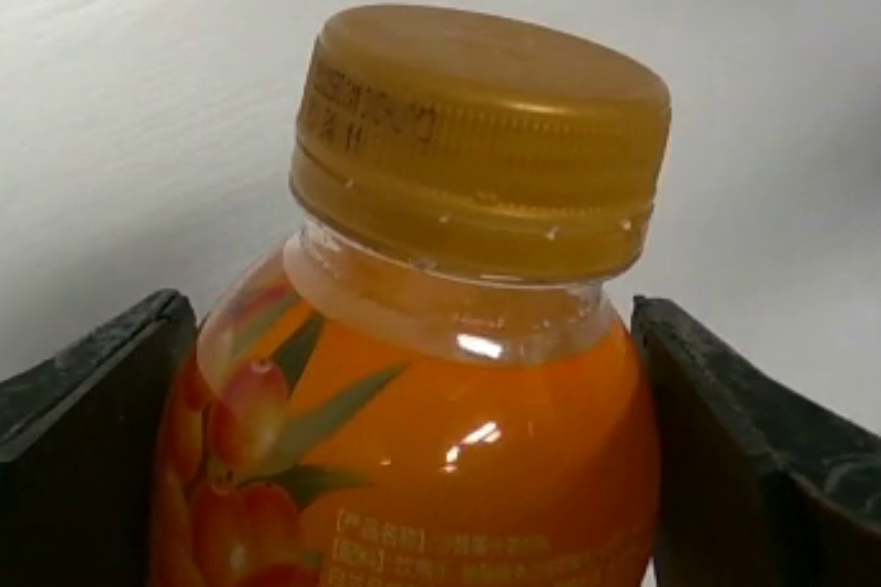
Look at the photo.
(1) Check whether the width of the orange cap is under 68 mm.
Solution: Yes.
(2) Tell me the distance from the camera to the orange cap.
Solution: 95 mm.
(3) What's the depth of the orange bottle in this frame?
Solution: 98 mm.
